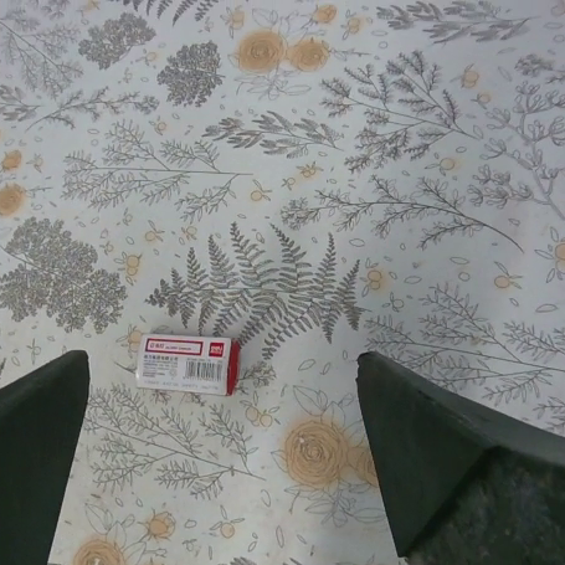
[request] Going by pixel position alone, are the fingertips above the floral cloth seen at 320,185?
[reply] No.
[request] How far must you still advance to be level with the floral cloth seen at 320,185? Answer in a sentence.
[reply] The along-axis distance from the fingertips to the floral cloth works out to 21.2 centimetres.
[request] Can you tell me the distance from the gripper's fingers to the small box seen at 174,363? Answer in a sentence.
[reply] The separation between the fingertips and the small box seen at 174,363 measures 19.0 centimetres.
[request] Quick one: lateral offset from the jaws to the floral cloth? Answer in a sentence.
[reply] Compared with the fingertips, the floral cloth sits off to the side by 7.0 centimetres right.
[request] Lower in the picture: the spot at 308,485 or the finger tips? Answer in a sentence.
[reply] In the picture, the spot at 308,485 appears lower than the finger tips.
